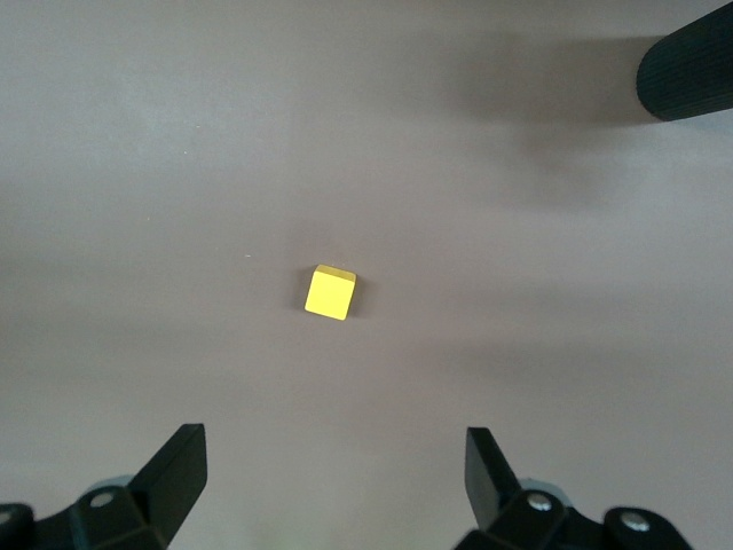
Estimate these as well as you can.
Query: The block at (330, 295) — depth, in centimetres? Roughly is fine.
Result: 52
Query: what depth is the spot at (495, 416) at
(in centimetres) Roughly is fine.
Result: 60
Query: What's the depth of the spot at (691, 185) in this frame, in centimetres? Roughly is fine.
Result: 54
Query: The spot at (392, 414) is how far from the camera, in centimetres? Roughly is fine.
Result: 60
